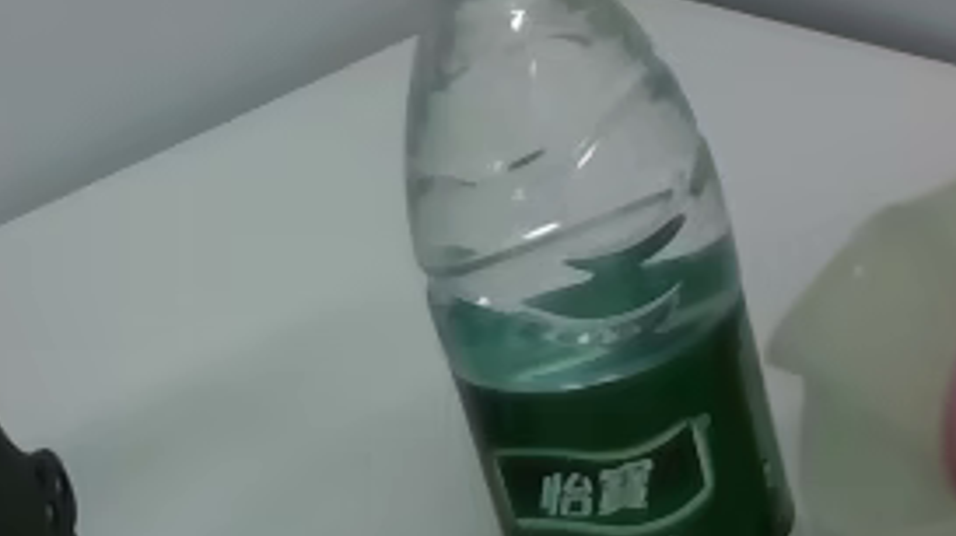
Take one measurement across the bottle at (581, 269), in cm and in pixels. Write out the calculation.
Actual size ≈ 5.6 cm
Edge pixels: (433, 307), (729, 233)
Size in the image = sqrt((729 - 433)^2 + (307 - 233)^2) = 305 px
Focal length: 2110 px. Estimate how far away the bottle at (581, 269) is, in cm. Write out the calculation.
Depth = focal length * actual size / size in the image = 2110 * 5.6 / 305 = 38.7 cm
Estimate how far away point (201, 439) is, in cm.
61.7
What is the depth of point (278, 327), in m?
0.670
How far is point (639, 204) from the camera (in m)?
0.379
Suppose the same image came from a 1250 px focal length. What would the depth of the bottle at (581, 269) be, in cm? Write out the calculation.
Depth = focal length * actual size / size in the image = 1250 * 5.6 / 305 = 23.0 cm
